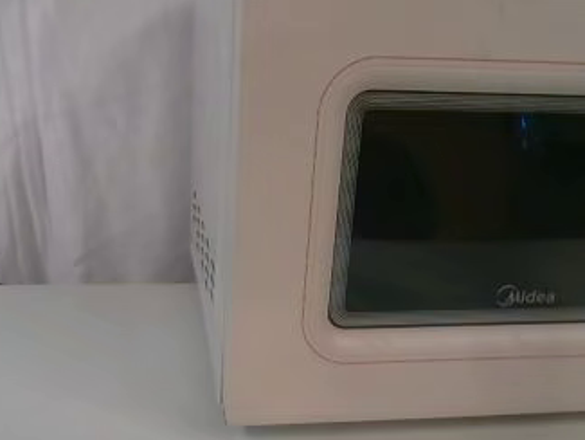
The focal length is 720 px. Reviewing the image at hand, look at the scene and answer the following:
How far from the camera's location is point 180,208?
2.221 ft

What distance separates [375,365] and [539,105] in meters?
0.156

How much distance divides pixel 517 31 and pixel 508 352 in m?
0.171

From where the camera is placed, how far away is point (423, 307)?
390 mm

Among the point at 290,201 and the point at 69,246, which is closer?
the point at 290,201

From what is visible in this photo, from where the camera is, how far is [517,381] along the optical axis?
1.344 ft

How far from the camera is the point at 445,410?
406 mm

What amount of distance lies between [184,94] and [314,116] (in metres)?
0.333

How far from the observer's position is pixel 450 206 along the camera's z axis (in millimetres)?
374

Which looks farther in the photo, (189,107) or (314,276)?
(189,107)

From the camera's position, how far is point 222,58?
37.3cm

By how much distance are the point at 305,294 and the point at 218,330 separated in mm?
62

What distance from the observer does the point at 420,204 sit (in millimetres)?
370

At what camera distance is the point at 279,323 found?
370 mm

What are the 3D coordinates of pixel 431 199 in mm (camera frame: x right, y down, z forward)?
(70, -10, 370)

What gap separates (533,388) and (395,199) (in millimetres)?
146

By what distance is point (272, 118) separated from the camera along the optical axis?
0.336 meters

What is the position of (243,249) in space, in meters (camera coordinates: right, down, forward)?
(-0.024, 0.015, 0.354)

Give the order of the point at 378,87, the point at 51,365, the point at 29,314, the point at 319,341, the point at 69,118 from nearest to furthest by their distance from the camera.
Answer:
the point at 378,87 < the point at 319,341 < the point at 51,365 < the point at 29,314 < the point at 69,118

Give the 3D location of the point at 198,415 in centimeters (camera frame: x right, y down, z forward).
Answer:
(-5.6, 11.7, 41.8)

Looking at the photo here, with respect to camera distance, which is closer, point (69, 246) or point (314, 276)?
point (314, 276)

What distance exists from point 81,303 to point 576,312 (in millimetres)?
370

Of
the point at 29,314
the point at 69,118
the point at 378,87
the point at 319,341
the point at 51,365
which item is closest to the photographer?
the point at 378,87
